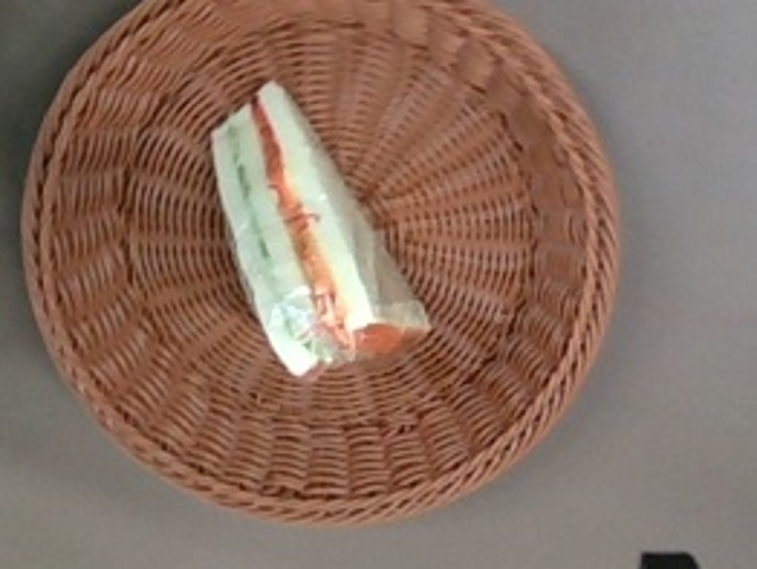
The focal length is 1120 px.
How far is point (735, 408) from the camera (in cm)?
63.1
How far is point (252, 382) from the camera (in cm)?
61.6
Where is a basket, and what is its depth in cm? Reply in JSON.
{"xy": [507, 73], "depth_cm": 54.5}
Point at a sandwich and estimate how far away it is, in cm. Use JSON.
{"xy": [301, 235], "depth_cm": 51.2}
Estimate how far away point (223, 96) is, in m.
0.578
